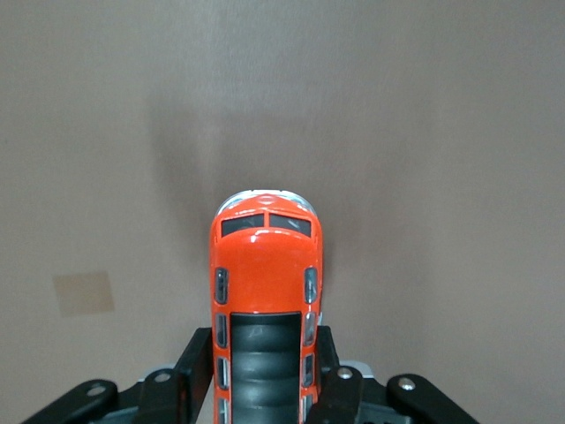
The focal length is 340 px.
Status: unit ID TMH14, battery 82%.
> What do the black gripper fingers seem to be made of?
They seem to be made of black plastic, with metal screws.
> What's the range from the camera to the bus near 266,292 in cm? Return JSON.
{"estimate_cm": 13}
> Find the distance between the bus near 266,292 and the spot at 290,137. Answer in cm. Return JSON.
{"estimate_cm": 8}
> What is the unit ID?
The unit ID is TMH14.
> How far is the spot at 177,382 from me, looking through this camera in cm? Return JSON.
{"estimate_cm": 11}
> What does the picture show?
A shiny orange toy vehicle with a dark ridged panel on top sits between black gripper fingers above a plain greyish surface.
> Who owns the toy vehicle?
I can't tell from the photo who owns it.
